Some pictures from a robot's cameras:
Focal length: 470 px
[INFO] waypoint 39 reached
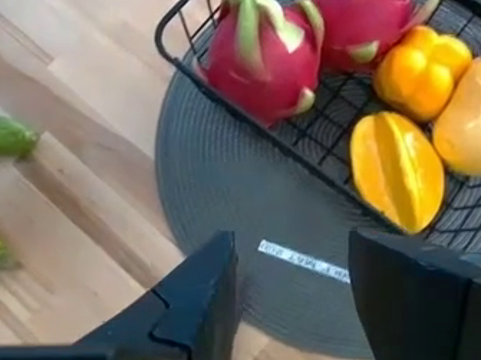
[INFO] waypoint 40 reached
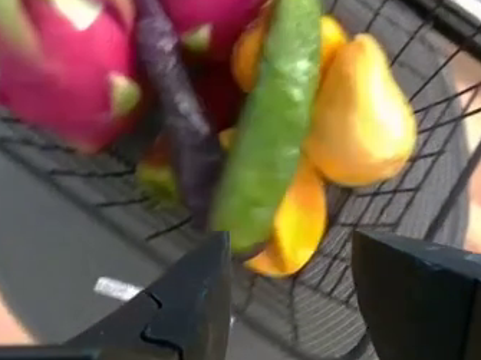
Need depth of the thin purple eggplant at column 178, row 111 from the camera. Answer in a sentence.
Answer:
The thin purple eggplant at column 178, row 111 sits 25.6 cm from the camera.
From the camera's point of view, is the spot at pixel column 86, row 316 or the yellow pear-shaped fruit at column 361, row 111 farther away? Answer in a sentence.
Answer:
Out of the yellow pear-shaped fruit at column 361, row 111 and the spot at pixel column 86, row 316, the one further from the camera is the spot at pixel column 86, row 316.
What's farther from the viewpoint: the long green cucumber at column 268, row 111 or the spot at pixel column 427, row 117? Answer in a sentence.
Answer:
In terms of distance to the camera, between the long green cucumber at column 268, row 111 and the spot at pixel column 427, row 117 the larger belongs to the spot at pixel column 427, row 117.
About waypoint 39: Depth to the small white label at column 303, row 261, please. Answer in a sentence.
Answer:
The camera is separated from the small white label at column 303, row 261 by 40.6 cm.
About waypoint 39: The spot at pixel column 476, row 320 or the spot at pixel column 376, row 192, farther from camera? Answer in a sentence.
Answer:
Between the spot at pixel column 476, row 320 and the spot at pixel column 376, row 192, the more distant from the lens is the spot at pixel column 376, row 192.
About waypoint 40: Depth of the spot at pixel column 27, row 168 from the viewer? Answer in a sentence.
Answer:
The spot at pixel column 27, row 168 appears at a camera distance of 34.2 cm.
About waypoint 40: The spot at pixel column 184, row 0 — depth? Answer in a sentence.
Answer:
The spot at pixel column 184, row 0 appears at a camera distance of 26.5 cm.
